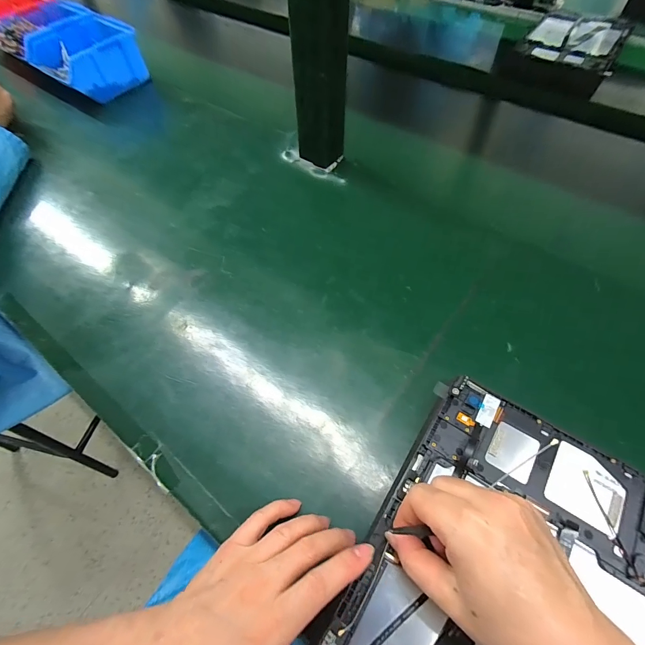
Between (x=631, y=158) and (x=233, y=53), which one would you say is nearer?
(x=631, y=158)

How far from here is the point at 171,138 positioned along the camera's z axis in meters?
0.477

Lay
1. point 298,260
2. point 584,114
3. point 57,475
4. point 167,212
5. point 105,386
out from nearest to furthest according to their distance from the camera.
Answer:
point 105,386 → point 298,260 → point 167,212 → point 584,114 → point 57,475

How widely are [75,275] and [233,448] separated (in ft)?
0.841

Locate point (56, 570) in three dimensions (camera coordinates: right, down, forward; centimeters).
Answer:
(-69.7, 65.2, 85.1)

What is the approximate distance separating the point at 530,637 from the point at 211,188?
0.465 metres

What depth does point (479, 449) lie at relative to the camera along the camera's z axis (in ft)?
0.705

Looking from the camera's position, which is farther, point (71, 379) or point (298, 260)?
point (298, 260)

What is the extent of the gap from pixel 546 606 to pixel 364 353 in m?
0.191

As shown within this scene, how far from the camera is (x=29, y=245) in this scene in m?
0.379

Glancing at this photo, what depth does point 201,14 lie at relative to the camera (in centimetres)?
132.2

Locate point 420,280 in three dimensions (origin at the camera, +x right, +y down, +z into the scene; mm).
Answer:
(98, -41, 329)

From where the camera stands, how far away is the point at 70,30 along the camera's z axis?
53.5 cm

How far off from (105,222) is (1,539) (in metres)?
1.045

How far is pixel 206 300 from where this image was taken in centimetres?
32.6

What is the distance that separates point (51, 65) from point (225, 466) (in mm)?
696

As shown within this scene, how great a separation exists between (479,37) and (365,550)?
1.457 m

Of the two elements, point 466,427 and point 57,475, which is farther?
point 57,475

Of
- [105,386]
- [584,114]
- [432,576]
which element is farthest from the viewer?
[584,114]

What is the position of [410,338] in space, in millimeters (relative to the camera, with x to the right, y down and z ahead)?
(79, 15, 292)

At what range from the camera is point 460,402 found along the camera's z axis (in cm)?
23.3

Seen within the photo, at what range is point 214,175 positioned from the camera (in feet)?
1.404

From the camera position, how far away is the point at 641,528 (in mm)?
188
